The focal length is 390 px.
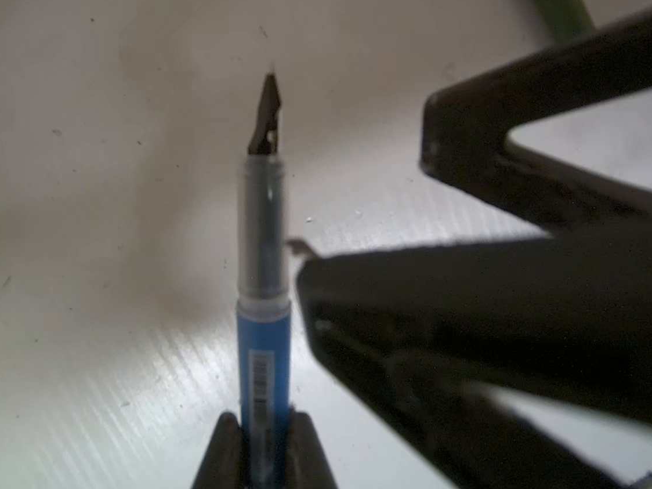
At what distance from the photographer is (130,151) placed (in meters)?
0.114

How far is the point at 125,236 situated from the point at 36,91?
0.049m

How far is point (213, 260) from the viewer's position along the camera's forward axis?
5.12 inches

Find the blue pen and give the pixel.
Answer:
[261,350]

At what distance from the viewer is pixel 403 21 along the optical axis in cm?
12.8

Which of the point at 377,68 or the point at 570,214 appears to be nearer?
the point at 570,214

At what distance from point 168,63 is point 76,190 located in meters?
0.048

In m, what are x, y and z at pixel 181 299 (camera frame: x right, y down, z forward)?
(-0.051, 0.018, 0.130)

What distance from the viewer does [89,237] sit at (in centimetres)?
11.7

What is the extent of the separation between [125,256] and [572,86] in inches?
4.80

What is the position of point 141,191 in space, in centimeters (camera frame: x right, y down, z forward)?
(-6.0, -1.6, 11.8)

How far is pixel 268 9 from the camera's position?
11.6 cm

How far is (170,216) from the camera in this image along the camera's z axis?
12.3cm

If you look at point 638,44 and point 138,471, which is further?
point 138,471

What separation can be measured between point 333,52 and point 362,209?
50 mm

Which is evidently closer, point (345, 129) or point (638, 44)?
point (638, 44)

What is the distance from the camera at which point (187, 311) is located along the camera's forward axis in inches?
5.18

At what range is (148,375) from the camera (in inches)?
5.22
